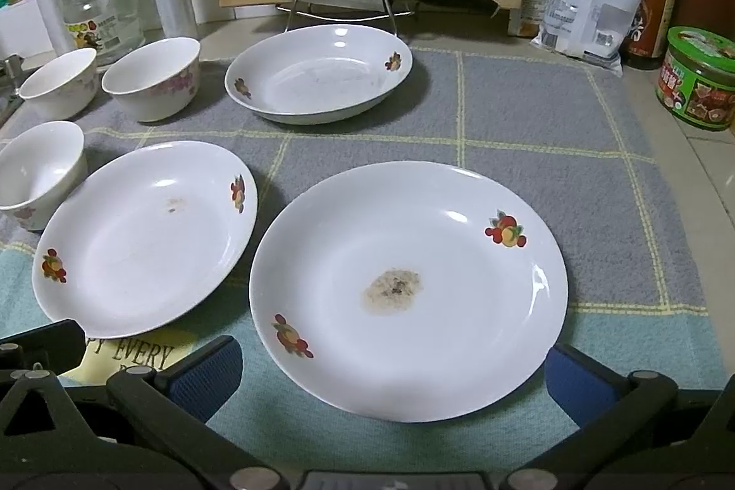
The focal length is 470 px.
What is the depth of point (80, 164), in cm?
32.5
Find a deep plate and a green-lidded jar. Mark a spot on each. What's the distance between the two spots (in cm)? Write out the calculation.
Deep plate: pixel (482, 321), depth ~ 26.9 cm
Green-lidded jar: pixel (708, 73), depth ~ 36.5 cm
Offset in the image plane ~ 32.6 cm
Depth offset = 36.5 - 26.9 = 9.6 cm
Distance = sqrt(offset in the image plane**2 + depth offset**2) = sqrt(32.6**2 + 9.6**2) = 34.0 cm
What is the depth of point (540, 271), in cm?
27.2
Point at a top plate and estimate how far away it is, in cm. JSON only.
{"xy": [310, 75], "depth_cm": 46.0}
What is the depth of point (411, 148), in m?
0.382
